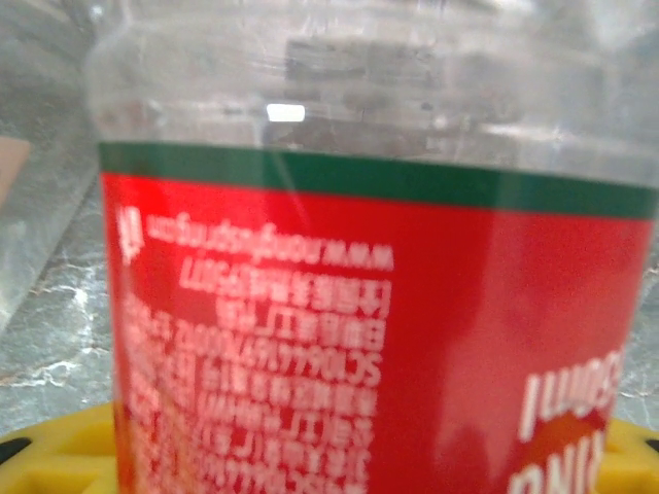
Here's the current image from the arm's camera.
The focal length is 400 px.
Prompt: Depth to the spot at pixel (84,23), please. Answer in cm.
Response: 7.9cm.

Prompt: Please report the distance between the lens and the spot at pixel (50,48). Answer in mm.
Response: 80mm.

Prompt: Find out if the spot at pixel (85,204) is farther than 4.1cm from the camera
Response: Yes.

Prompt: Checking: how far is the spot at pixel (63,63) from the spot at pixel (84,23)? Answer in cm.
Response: 0.9cm.

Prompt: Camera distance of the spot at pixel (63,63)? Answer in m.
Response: 0.081m.

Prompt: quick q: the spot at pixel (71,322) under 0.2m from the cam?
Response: Yes.

